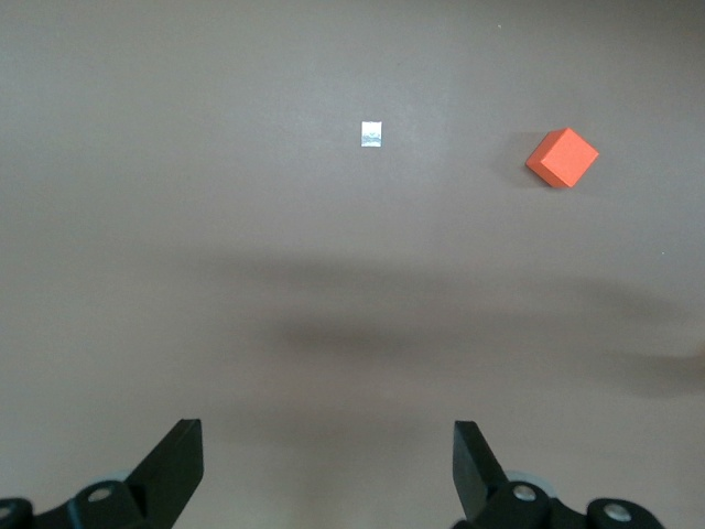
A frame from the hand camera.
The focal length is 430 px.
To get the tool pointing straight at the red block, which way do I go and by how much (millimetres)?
246mm right, 159mm up
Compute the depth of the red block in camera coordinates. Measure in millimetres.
485mm
